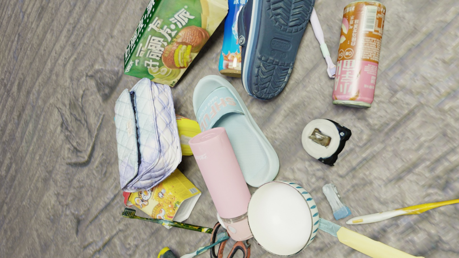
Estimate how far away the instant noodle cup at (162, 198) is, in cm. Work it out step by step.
Edges: (127, 206), (185, 175)
Real size across the view ≈ 13.7 cm
Size in the image = sqrt((185 - 127)^2 + (206 - 175)^2) = 66 px
Focal length ≈ 330 px
Depth = focal length * real size / size in the image = 330 * 13.7 / 66 = 68.5 cm
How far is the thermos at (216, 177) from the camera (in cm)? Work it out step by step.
Edges: (204, 131), (247, 239)
Real size across the view ≈ 20.4 cm
Size in the image = sqrt((247 - 204)^2 + (239 - 131)^2) = 116 px
Depth = focal length * real size / size in the image = 330 * 20.4 / 116 = 58.0 cm
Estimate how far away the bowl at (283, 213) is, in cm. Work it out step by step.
Edges: (283, 181), (283, 255)
Real size across the view ≈ 12.2 cm
Size in the image = 255 - 181 = 74 px
Depth = focal length * real size / size in the image = 330 * 12.2 / 74 = 54.4 cm
